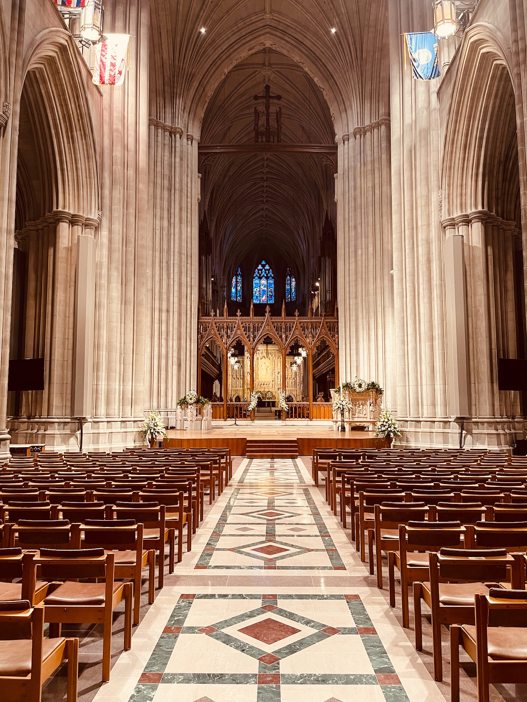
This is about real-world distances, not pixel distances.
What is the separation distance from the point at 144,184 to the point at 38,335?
5954mm

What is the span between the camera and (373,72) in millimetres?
24562

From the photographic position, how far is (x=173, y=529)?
205 inches

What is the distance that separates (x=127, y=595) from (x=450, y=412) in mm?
12220

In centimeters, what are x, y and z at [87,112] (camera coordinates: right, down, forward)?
(-481, -652, 1483)

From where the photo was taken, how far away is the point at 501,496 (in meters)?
5.21

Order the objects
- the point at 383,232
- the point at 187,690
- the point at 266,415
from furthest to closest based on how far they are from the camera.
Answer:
1. the point at 266,415
2. the point at 383,232
3. the point at 187,690

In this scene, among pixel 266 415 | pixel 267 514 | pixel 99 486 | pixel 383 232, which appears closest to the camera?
pixel 99 486

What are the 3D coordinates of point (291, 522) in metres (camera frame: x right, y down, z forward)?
(0.37, 2.31, 7.29)

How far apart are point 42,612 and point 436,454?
1005 cm

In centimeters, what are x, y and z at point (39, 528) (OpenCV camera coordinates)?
(-163, 129, 396)

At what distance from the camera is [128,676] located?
310 cm

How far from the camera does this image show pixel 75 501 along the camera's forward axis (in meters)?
5.09

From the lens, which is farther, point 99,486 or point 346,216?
point 346,216

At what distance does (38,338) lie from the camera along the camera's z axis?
15055 mm

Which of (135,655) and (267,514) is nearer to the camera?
(135,655)

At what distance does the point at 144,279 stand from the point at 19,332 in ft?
13.2

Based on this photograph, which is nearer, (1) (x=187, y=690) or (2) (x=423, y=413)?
(1) (x=187, y=690)

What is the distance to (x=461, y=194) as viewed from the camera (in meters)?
14.7

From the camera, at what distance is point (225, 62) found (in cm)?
2645

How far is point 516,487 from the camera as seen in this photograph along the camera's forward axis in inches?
233

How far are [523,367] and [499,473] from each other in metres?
7.32

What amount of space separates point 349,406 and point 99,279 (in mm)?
9801
